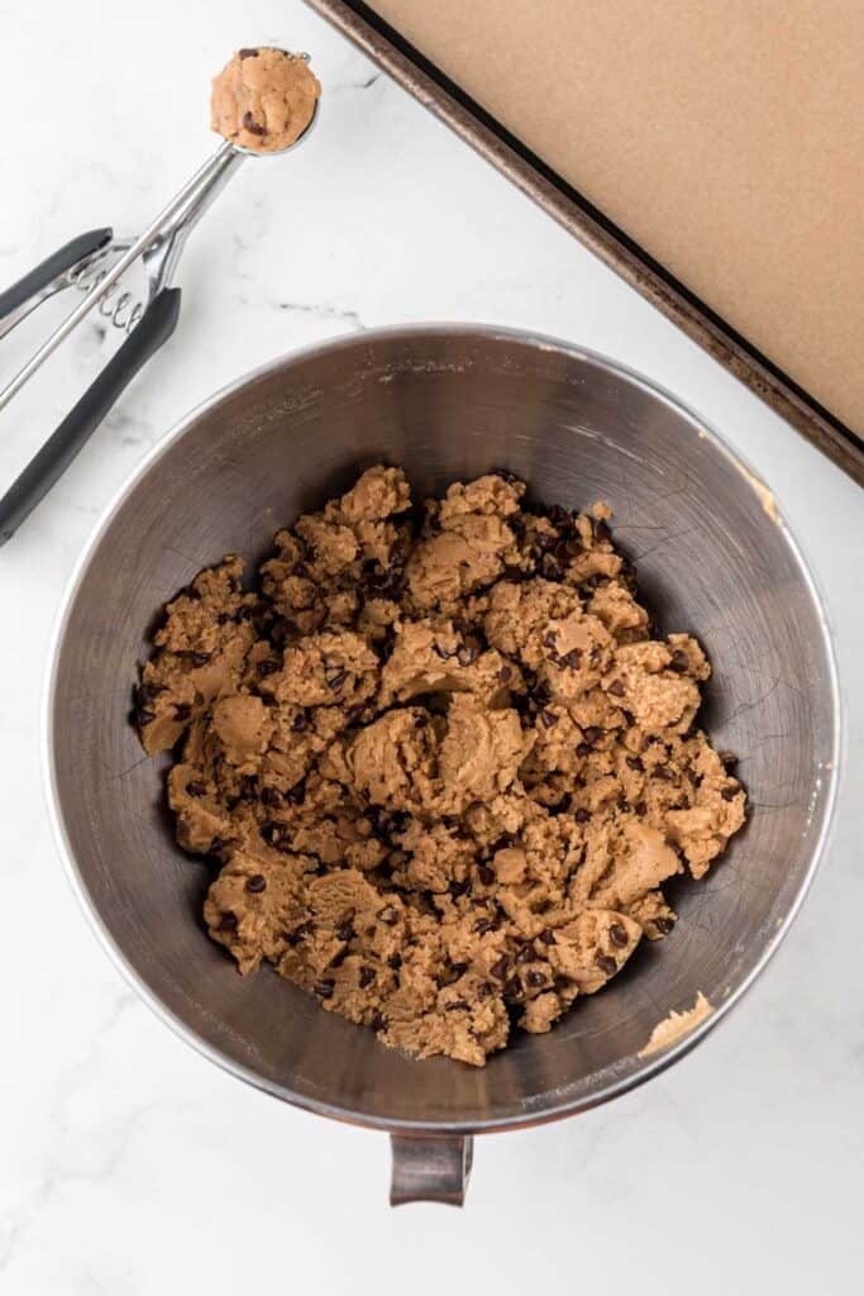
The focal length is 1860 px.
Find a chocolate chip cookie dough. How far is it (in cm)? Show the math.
Position in the image: (435, 757)
Endpoints: (208, 571), (658, 938)
Size in pixels = √((658 − 208)² + (938 − 571)²) = 581 px
True size ≈ 17.9 cm
Depth = focal length × true size ÷ size in pixels = 1860 × 17.9 ÷ 581 = 57.3 cm
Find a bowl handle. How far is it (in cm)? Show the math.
Position in the image: (430, 1168)
Endpoints: (391, 1178), (472, 1157)
Size in pixels = √((472 − 391)² + (1178 − 1157)²) = 84 px
True size ≈ 2.3 cm
Depth = focal length × true size ÷ size in pixels = 1860 × 2.3 ÷ 84 = 50.9 cm
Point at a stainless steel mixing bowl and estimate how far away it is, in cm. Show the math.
Position in the image: (442, 443)
Endpoints: (325, 1111), (552, 346)
Size in pixels = √((552 − 325)² + (1111 − 346)²) = 798 px
True size ≈ 23.6 cm
Depth = focal length × true size ÷ size in pixels = 1860 × 23.6 ÷ 798 = 55.0 cm
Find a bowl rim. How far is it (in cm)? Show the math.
Position in the image: (53, 665)
Endpoints: (416, 1132), (462, 322)
Size in pixels = √((462 − 416)² + (1132 − 322)²) = 811 px
True size ≈ 22.6 cm
Depth = focal length × true size ÷ size in pixels = 1860 × 22.6 ÷ 811 = 51.8 cm
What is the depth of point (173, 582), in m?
0.56
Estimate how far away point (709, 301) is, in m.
0.60
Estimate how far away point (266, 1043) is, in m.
0.54
